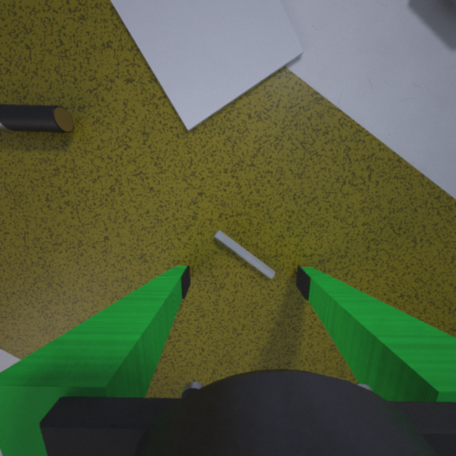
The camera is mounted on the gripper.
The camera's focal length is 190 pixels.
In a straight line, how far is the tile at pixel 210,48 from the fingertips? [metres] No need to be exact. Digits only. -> 0.14
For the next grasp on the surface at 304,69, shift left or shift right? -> right
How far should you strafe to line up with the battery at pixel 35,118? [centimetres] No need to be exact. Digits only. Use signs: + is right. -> -12
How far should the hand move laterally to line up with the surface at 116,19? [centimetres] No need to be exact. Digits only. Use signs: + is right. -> -8
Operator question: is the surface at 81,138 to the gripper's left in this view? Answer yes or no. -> yes
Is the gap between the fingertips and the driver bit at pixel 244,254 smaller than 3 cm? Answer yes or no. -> yes
